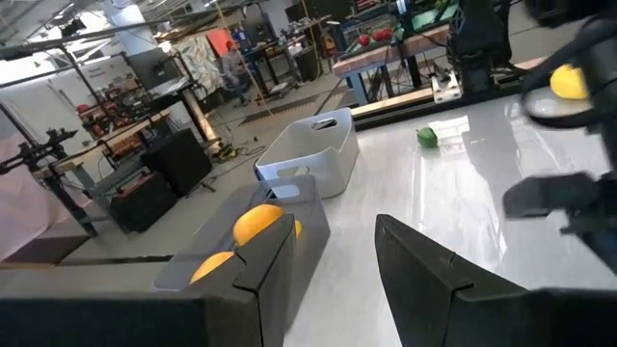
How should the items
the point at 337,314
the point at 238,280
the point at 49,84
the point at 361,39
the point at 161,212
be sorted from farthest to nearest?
1. the point at 49,84
2. the point at 161,212
3. the point at 361,39
4. the point at 337,314
5. the point at 238,280

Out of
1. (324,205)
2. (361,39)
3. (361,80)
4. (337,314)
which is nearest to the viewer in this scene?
(337,314)

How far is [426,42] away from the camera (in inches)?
56.42

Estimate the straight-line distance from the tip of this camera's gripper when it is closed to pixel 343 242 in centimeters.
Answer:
29.4

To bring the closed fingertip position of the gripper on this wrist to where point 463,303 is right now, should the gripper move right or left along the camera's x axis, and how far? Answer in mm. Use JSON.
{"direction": "right", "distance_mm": 18}

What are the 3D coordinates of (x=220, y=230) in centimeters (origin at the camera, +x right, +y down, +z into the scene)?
(-12.3, 7.5, 42.6)

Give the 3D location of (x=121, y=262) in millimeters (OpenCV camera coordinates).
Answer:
(-1557, 714, 2557)

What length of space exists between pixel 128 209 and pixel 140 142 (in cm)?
104.5

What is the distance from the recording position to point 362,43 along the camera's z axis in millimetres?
1818

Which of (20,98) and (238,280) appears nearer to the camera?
(238,280)

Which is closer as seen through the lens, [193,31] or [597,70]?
[597,70]

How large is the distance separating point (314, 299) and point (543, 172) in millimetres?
305

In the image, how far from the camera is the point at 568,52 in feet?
0.728

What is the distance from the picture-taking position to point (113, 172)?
3172 millimetres

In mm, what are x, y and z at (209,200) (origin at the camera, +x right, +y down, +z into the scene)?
(-958, 235, 2965)

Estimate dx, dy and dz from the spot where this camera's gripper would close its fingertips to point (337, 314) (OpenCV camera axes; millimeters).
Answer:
(16, 116, 193)

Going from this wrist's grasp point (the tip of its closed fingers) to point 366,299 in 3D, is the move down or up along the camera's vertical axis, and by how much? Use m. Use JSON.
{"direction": "down", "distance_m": 0.102}

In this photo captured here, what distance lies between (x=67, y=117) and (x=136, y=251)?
2.092 metres

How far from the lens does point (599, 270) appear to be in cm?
24.6

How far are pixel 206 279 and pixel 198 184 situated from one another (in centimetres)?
361.5

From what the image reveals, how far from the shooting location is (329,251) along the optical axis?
1.286 feet

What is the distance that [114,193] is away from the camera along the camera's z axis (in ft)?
9.874

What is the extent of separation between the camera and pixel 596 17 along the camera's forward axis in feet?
0.640

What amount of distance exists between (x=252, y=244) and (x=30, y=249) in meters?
4.859

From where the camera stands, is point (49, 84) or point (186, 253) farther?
point (49, 84)

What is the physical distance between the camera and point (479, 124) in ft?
1.702

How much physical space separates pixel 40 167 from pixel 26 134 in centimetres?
52.5
